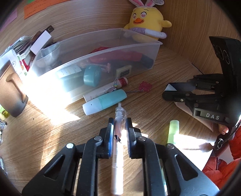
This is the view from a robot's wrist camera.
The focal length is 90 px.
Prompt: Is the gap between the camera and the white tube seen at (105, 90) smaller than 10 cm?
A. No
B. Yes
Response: A

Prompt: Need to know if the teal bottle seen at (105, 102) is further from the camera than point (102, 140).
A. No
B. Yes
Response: B

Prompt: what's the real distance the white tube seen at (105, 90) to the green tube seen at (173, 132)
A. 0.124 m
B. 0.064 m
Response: A

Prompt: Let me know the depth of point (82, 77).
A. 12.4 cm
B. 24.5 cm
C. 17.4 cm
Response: A

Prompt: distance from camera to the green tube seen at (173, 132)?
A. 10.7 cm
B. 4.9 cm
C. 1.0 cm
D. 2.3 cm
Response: A

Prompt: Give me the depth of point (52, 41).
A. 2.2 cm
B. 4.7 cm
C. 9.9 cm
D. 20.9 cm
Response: D

